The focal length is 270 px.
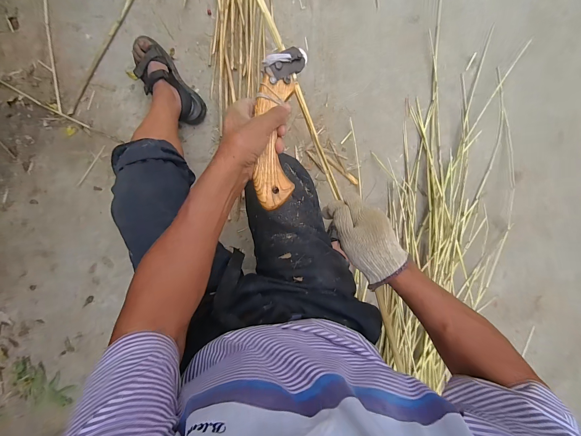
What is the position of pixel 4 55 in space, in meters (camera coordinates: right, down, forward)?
(-0.888, -0.504, 0.847)

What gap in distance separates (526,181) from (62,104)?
160.9 centimetres

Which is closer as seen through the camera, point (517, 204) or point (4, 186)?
point (4, 186)

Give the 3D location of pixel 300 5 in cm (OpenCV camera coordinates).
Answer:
(3.3, -69.9, 89.9)

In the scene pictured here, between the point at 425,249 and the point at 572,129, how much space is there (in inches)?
26.91

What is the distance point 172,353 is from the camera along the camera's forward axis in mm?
296

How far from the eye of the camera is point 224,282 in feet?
1.601

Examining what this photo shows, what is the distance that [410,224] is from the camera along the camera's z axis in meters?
0.877

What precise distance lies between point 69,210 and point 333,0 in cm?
109.3

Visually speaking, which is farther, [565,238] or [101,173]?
[565,238]

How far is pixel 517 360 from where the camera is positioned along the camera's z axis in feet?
1.112

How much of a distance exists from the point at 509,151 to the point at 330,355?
1.030 meters

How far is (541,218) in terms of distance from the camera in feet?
3.327

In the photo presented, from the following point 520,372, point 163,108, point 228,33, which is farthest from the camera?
point 228,33

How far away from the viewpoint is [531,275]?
1.004 meters

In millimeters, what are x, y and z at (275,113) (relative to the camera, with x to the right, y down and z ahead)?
(-19, -137, 358)

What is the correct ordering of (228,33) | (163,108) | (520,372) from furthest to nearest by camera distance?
(228,33), (163,108), (520,372)

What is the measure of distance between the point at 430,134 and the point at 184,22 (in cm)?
88.6

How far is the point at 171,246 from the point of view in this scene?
1.041 ft

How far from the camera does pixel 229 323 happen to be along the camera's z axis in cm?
40.5

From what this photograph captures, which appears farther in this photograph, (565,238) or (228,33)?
(565,238)

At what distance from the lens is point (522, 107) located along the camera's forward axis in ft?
3.154

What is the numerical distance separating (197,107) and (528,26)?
113.4 cm
